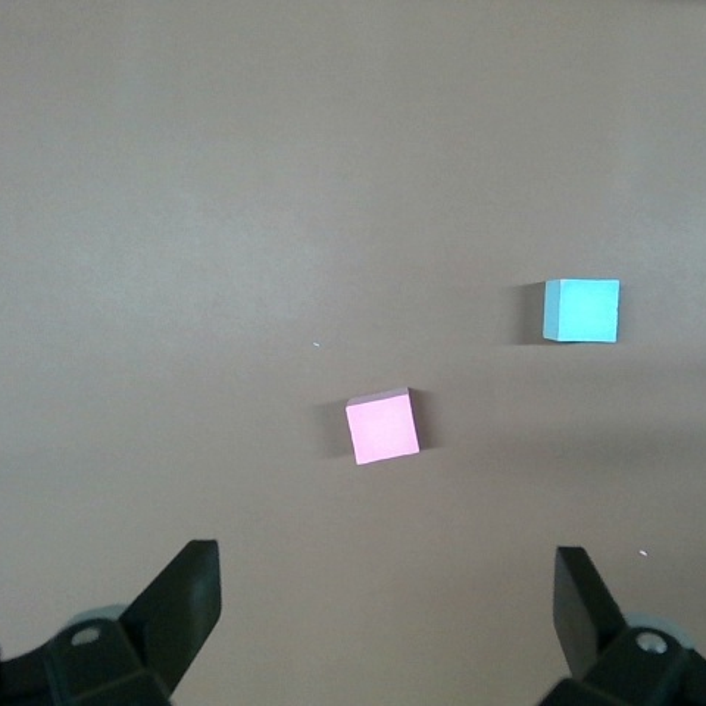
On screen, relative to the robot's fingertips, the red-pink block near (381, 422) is higher.
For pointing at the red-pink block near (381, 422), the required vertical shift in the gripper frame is down.
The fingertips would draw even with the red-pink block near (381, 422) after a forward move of 398 millimeters.
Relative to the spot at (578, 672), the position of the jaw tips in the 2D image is higher.
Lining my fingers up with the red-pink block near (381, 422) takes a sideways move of 32 millimeters left.
